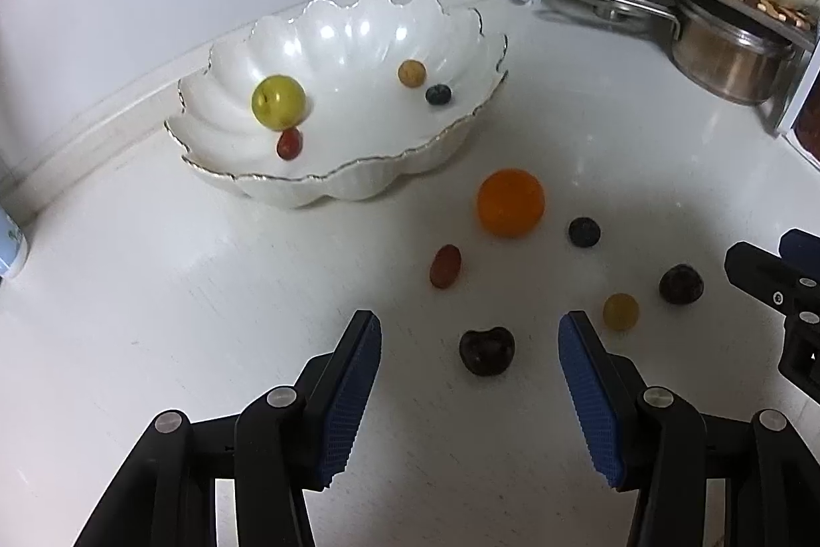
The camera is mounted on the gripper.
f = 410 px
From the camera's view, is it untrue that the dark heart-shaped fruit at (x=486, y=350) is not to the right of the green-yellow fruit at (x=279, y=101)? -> Yes
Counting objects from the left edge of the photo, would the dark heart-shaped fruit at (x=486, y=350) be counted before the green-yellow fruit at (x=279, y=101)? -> No
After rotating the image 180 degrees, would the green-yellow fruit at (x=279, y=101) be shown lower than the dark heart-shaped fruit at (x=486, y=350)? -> Yes
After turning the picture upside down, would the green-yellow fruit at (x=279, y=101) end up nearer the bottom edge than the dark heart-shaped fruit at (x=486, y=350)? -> Yes
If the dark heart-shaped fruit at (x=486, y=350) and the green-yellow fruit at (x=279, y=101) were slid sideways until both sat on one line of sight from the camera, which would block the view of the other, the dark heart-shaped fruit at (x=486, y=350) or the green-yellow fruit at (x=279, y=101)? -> The dark heart-shaped fruit
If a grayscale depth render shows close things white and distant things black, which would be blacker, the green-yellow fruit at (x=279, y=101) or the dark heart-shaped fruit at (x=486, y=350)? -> The green-yellow fruit
